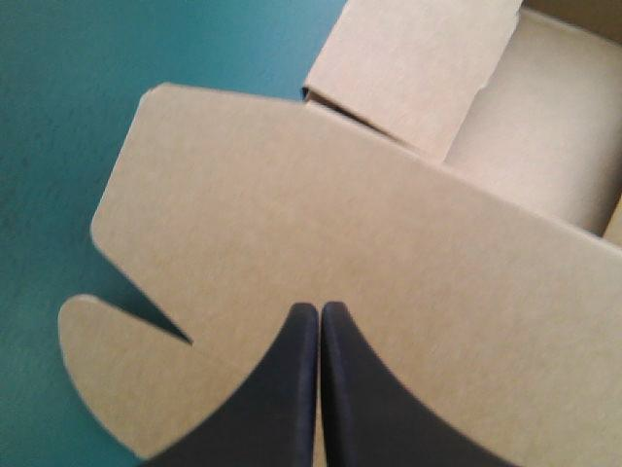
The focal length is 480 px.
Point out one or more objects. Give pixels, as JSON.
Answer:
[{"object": "flat lid", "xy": [321, 224]}]

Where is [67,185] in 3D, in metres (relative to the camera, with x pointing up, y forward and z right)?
(0.021, 0.398, -0.200)

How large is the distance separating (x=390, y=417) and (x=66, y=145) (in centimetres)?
40.7

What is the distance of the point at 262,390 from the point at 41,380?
36.1 centimetres

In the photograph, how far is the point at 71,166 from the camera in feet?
1.318

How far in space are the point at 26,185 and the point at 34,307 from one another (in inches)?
3.98

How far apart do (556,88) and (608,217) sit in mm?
110

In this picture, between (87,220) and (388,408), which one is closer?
(388,408)

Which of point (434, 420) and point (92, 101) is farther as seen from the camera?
point (92, 101)

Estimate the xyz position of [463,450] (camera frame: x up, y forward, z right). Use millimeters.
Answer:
(-31, 62, 20)

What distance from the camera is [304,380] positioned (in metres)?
0.084

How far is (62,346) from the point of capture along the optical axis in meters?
0.366

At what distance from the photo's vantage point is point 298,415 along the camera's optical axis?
0.238ft

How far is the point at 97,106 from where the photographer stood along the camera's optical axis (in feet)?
1.352

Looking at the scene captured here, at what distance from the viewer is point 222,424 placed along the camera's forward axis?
7.0 cm

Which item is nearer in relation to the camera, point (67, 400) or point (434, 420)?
point (434, 420)

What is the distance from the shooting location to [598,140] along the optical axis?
378 mm

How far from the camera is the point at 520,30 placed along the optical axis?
0.400 metres
